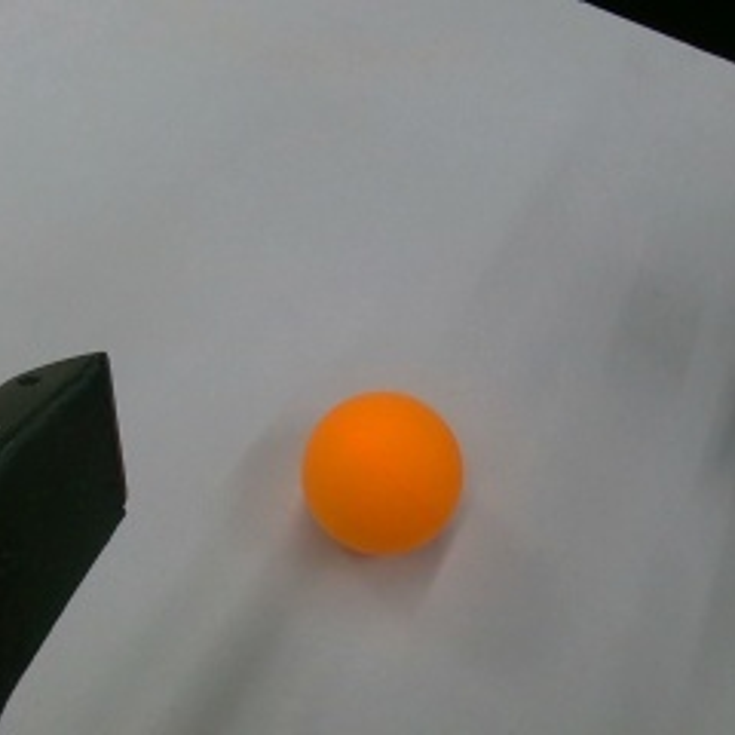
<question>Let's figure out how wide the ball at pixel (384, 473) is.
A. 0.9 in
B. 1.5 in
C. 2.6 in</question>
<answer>B.</answer>
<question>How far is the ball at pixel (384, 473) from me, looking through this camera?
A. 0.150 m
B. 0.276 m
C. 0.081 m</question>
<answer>A.</answer>
